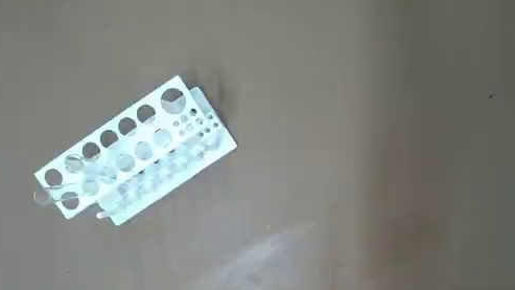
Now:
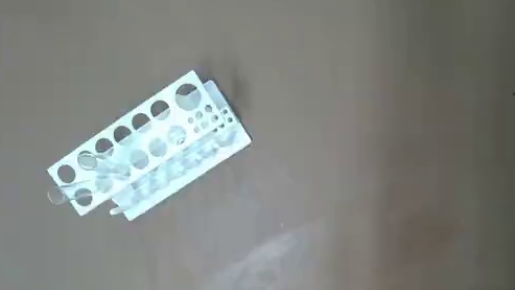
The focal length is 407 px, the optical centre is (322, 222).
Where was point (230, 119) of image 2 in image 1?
[215, 124]
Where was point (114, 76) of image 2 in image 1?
[101, 83]
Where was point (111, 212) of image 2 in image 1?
[97, 216]
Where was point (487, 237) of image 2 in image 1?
[470, 236]
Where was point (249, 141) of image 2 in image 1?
[234, 146]
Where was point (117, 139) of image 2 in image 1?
[104, 144]
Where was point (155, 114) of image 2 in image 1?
[141, 119]
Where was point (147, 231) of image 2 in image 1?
[135, 236]
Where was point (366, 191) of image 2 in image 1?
[350, 192]
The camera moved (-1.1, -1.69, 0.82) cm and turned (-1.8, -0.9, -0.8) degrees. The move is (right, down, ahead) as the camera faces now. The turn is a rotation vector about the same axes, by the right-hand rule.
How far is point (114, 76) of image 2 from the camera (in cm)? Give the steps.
In image 1: (101, 83)
Lens distortion: small
Corrected for the turn = (101, 83) rotated by (1.8, 0.9, 0.8) degrees = (109, 67)
Parallax in y = 67 - 76 = -9 px, too small to triangulate
Depth ≈ 56.1 cm
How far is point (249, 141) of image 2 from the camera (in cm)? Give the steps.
In image 1: (234, 146)
Lens distortion: small
Corrected for the turn = (234, 146) rotated by (1.8, 0.9, 0.8) degrees = (241, 132)
Parallax in y = 132 - 141 = -9 px, too small to triangulate
Depth ≈ 57.8 cm
